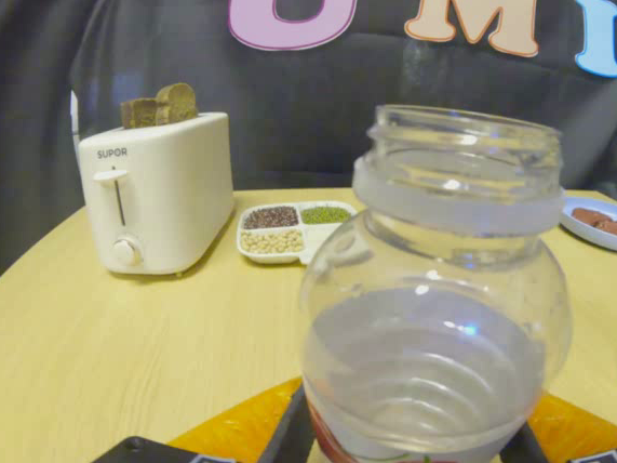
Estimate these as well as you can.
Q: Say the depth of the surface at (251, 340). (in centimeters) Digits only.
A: 26.1
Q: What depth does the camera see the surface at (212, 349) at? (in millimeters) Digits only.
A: 250
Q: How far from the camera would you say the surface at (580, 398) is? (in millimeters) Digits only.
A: 170
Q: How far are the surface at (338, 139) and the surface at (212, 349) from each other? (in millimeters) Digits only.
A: 562
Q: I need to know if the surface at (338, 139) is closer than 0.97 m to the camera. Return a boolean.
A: true
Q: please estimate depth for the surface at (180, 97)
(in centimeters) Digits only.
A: 36.8
